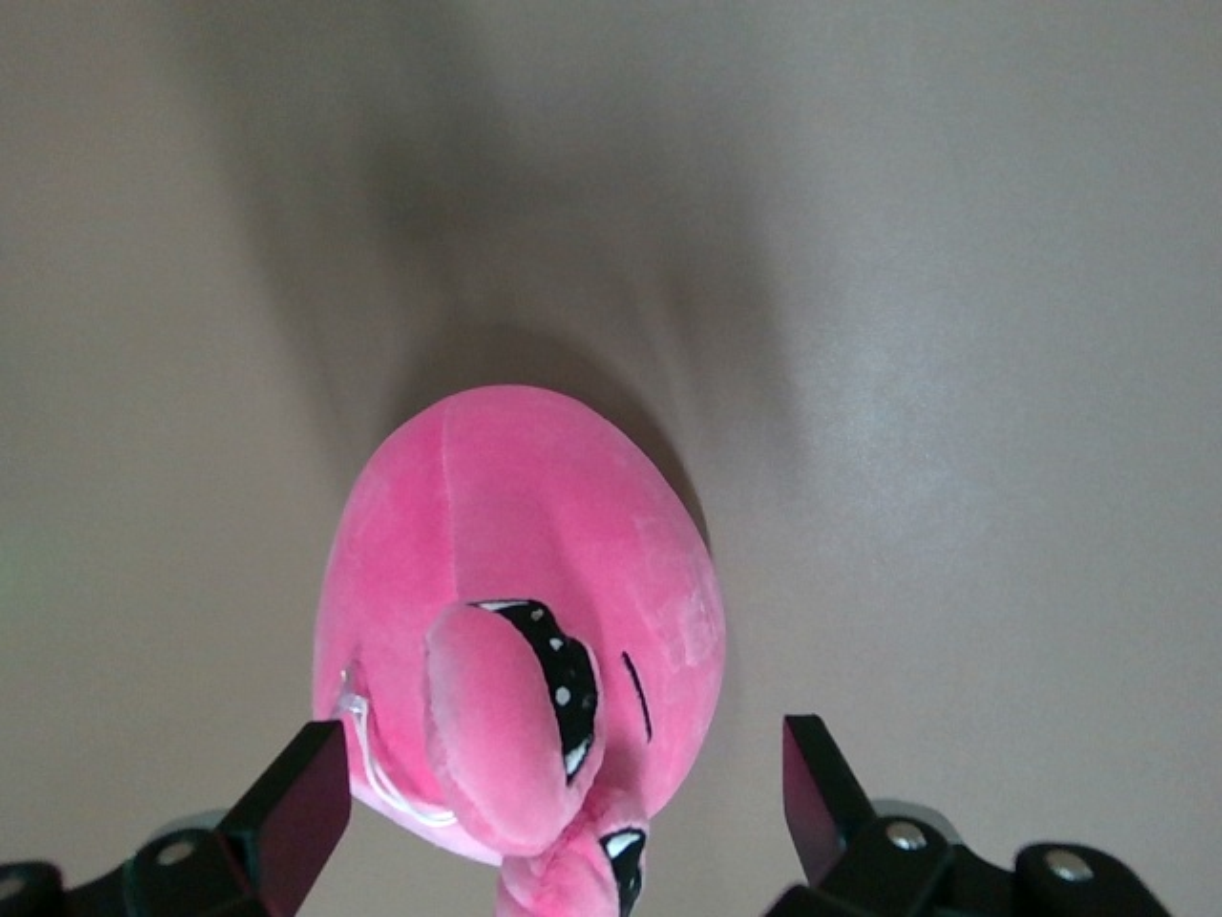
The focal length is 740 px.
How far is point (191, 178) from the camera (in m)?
0.348
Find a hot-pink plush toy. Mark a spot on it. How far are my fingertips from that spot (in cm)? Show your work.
Where the fingertips would meet: at (566, 730), depth: about 16.4 cm
Hot-pink plush toy: at (520, 648), depth: about 17.5 cm
Forward = object depth - fingertip depth = 17.5 - 16.4 = 1.1 cm
Right of the fingertips: about -1.2 cm
Down from the fingertips: about -1.5 cm
Total distance = sqrt(forward^2 + right^2 + down^2) = sqrt(1.1^2 + (-1.2)^2 + (-1.5)^2) = 2.2 cm
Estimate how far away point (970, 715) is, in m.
0.328
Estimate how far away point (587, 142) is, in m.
0.308
